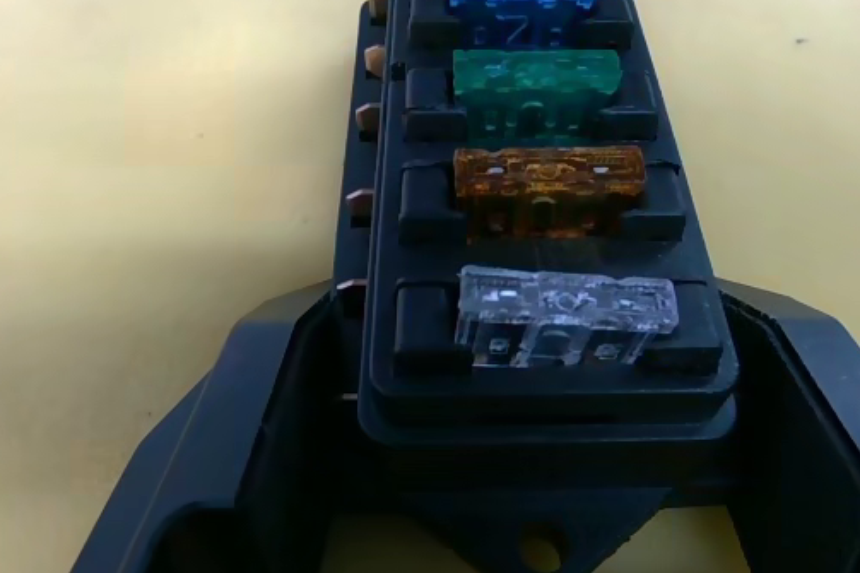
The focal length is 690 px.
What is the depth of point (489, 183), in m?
0.076
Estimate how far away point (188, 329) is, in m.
0.099
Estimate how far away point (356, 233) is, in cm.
9.5
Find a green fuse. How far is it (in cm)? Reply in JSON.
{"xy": [546, 94], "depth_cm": 9.0}
